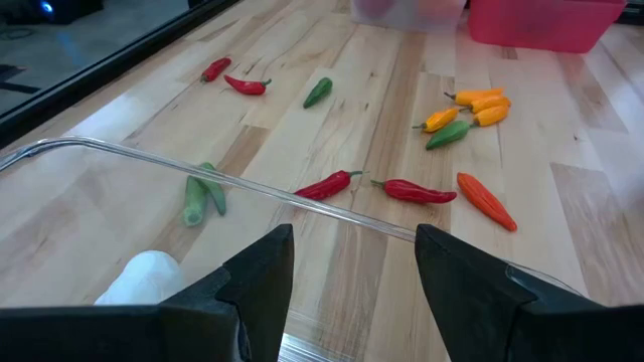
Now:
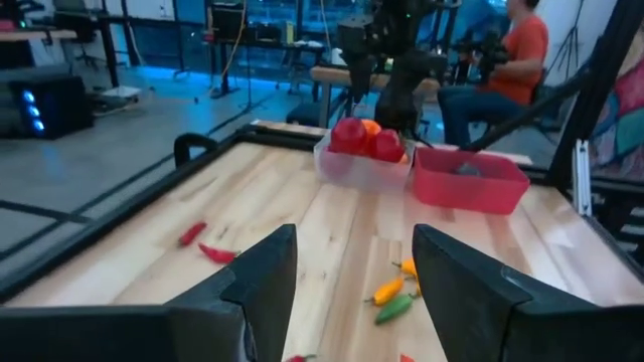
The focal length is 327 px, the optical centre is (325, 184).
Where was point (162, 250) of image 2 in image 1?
[186, 85]
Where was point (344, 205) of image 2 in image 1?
[386, 44]
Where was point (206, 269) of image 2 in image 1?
[234, 100]
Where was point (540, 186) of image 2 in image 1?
[627, 25]
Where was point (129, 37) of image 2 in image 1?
out of view
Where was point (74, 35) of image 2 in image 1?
out of view
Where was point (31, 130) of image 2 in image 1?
[41, 12]
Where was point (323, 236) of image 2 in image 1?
[363, 73]
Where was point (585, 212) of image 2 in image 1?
out of view
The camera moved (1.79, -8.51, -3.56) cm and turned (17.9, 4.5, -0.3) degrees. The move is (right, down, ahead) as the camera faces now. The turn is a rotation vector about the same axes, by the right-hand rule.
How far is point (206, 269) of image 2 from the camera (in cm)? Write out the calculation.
Match in image 1: (234, 100)
Lens distortion: small
Without the rotation = (234, 100) rotated by (-17.9, -4.5, 0.3) degrees = (209, 203)
Disparity in y = 203 - 269 = -66 px
Pixels from centre = 203 - 184 = 19 px
Depth = (focal length · move down - pixels from centre · move ahead) / disparity = (327 · (-8.51) - 19 · (-3.56)) / (-66) = (-2782.77 - (-67.64)) / (-66) = -2715.13 / (-66) = 41.1 cm
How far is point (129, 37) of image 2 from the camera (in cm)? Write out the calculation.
Match in image 1: out of view, so can't triangulate
Estimated depth ≈ 425.6 cm
